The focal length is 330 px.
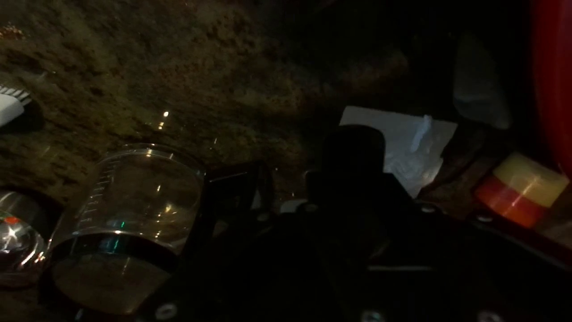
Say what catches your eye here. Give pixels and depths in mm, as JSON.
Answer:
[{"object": "jug", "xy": [134, 192], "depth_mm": 328}]

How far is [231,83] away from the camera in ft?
1.18

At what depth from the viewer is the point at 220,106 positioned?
0.38 metres

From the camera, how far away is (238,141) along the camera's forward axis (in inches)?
15.96

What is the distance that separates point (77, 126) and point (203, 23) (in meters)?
0.19

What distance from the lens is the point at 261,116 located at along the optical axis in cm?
38.6

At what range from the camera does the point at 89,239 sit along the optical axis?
0.28 meters

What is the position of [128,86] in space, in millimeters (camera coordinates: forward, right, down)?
(353, -172, -82)

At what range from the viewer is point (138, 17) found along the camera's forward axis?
0.32 meters

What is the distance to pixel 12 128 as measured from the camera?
371 millimetres

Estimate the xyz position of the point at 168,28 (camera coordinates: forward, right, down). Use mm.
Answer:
(322, -118, -132)

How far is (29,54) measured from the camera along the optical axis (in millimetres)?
327

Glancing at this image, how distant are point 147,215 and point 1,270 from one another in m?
0.29

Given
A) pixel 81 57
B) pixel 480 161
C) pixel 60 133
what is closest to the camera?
pixel 81 57

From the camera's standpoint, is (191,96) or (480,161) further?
(480,161)

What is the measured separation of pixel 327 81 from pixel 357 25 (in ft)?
0.21

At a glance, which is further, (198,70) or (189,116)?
(189,116)

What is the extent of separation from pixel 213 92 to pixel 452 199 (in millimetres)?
375
